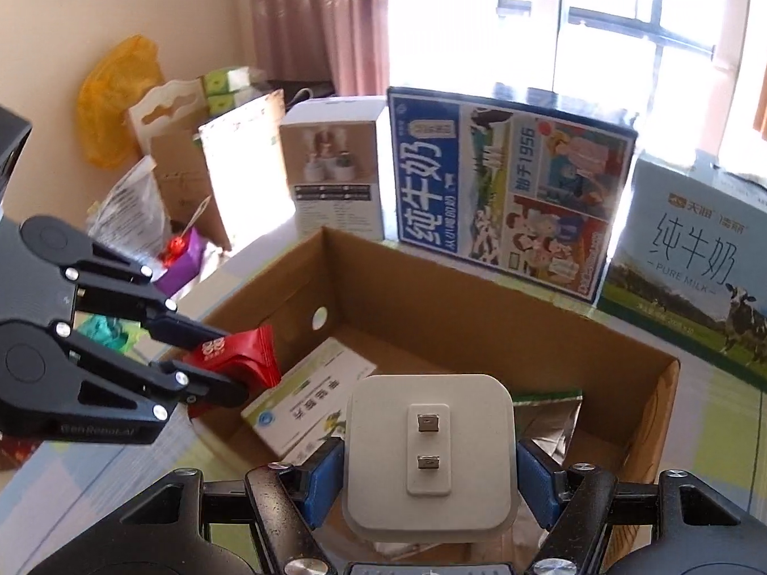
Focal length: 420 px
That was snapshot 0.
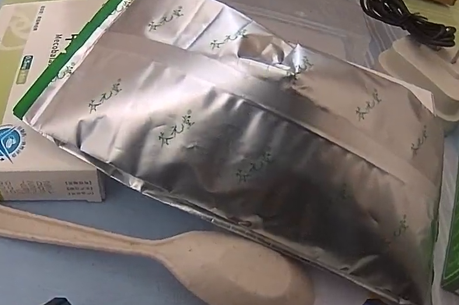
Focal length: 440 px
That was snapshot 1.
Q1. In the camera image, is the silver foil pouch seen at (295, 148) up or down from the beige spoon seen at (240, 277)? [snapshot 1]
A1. up

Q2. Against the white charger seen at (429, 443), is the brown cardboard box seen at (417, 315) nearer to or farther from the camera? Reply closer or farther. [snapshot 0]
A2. farther

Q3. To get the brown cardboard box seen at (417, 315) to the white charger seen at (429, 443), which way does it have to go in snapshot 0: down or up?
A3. down

